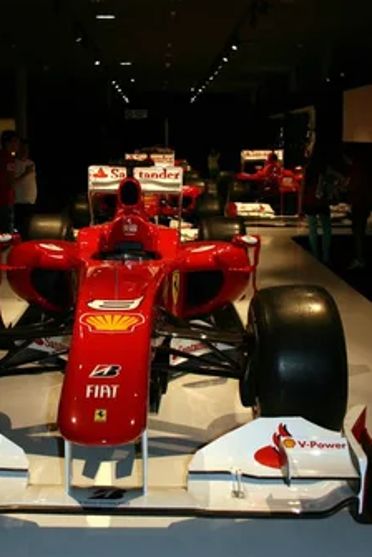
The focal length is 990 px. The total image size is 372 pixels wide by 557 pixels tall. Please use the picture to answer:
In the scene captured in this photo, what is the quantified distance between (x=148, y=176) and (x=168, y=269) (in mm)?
3884

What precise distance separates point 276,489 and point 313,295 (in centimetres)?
110

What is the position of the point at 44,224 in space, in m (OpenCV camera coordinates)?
(-1.19, -0.45, 8.23)

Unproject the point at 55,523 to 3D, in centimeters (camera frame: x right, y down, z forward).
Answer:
(-52, 97, 391)

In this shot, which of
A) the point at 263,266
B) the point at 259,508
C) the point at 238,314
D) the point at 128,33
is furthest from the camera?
the point at 128,33

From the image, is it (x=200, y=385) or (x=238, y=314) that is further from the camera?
(x=238, y=314)

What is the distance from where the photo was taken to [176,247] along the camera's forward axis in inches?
226

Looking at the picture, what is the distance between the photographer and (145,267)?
5.13m

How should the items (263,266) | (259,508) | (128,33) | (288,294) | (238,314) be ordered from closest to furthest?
(259,508) → (288,294) → (238,314) → (263,266) → (128,33)

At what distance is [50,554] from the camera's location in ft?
11.9

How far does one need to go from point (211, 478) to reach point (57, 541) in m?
0.64

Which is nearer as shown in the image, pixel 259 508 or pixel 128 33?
pixel 259 508

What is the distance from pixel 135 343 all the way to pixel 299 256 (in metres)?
8.20

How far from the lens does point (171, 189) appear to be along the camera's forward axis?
864 cm

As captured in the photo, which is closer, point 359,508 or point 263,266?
point 359,508

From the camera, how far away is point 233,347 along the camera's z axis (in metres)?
5.30

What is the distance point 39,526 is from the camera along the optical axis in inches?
153

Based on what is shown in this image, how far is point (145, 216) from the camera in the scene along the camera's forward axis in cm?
611

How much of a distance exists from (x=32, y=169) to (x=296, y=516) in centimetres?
970

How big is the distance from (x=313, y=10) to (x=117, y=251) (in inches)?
478

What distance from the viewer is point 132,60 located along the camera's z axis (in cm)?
2694

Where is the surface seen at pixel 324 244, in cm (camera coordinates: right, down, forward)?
(163, -40, 1172)

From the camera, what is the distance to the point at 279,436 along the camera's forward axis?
3.78 meters
